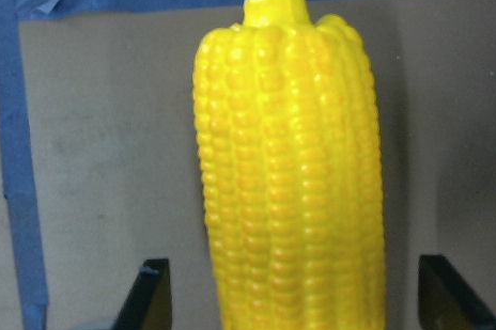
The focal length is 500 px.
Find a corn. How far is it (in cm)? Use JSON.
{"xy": [285, 107], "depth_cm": 12.4}
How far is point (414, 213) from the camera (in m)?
0.172
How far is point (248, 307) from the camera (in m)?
0.134
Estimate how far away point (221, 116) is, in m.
0.130
